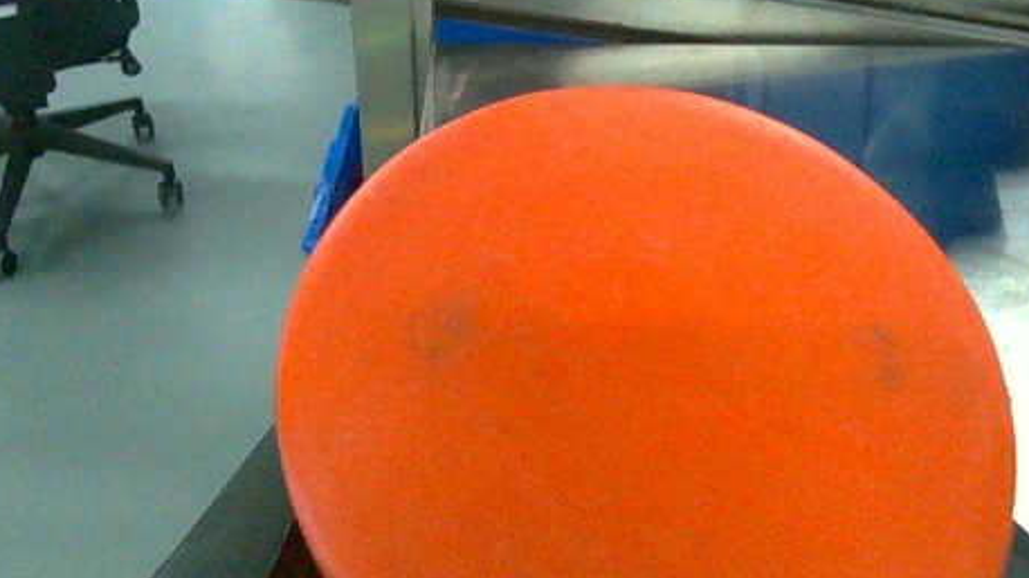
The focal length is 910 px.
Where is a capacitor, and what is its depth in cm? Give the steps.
Location: (645, 399)
Opposite edges: (277, 394), (1007, 394)
Size in pixels = 1007 - 277 = 730 px
True size ~ 5.2 cm
Depth = focal length * true size / size in pixels = 910 * 5.2 / 730 = 6.5 cm
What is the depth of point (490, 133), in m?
0.069
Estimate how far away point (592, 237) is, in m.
0.064
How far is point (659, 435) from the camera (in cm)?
6.1
